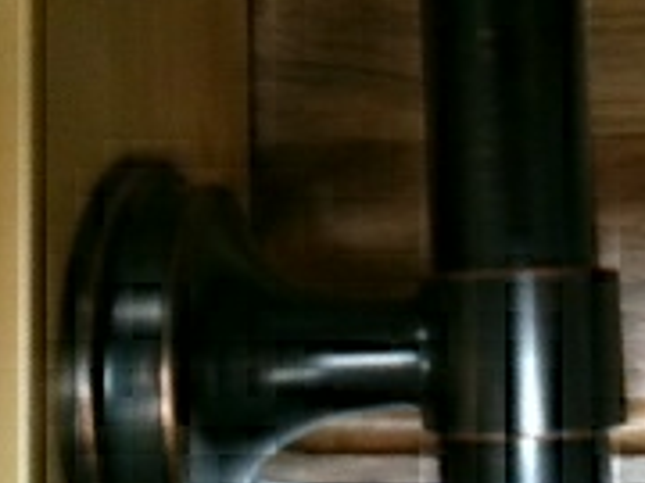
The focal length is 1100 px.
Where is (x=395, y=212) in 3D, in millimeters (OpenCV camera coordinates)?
(14, -5, 206)

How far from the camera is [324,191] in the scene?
0.21 m

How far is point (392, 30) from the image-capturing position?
20.8 cm

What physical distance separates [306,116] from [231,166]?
0.02 meters

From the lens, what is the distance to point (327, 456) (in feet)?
0.68

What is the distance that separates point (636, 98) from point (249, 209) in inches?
2.96

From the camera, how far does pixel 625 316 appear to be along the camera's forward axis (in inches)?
7.80

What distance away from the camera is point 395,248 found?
0.21m

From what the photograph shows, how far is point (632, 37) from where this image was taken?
0.20 m

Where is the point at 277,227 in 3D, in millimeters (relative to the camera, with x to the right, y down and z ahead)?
(-8, -3, 211)

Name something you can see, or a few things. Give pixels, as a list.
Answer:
- bar (503, 94)

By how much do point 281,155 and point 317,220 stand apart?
1.4 centimetres

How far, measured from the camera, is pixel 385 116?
0.21 m

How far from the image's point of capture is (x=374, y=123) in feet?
0.68

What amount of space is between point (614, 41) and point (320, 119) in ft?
0.19
